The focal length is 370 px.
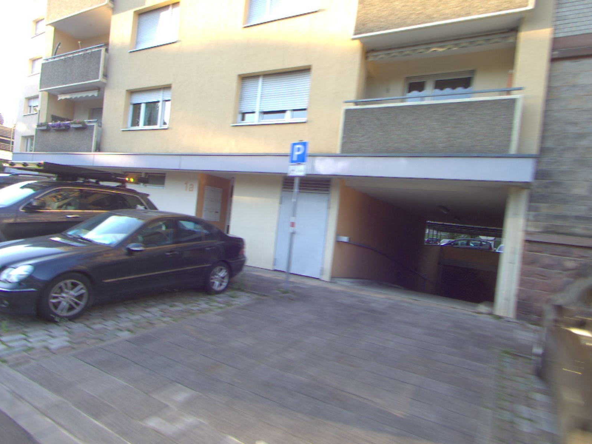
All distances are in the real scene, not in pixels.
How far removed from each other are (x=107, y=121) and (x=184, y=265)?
10.2m

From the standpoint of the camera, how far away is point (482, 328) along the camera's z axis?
614 cm

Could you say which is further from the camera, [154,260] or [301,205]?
[301,205]

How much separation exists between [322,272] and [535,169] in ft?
15.8

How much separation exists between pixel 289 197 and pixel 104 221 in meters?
4.99

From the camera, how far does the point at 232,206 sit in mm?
12523

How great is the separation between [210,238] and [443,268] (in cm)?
2138

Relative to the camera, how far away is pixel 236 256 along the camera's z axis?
7222 mm

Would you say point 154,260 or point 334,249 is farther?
point 334,249

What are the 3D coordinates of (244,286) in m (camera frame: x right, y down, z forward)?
(-1.06, 1.27, 7.38)

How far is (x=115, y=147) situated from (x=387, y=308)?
11.3m

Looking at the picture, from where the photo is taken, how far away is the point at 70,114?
55.1 feet

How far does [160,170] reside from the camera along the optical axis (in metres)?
11.7

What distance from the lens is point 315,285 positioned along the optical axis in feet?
27.5

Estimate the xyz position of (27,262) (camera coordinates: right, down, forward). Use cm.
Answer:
(-319, 46, 422)

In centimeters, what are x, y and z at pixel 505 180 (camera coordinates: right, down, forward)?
(371, -71, 665)

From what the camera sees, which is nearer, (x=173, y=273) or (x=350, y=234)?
(x=173, y=273)

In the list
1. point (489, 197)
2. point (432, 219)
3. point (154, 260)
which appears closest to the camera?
point (154, 260)

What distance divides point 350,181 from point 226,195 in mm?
4956

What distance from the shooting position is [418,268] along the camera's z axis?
18.6 metres

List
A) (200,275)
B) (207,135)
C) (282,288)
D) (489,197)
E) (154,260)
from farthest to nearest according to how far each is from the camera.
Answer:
(207,135) → (489,197) → (282,288) → (200,275) → (154,260)

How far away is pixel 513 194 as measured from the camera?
7270 mm

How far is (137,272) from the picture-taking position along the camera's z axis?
17.1 feet
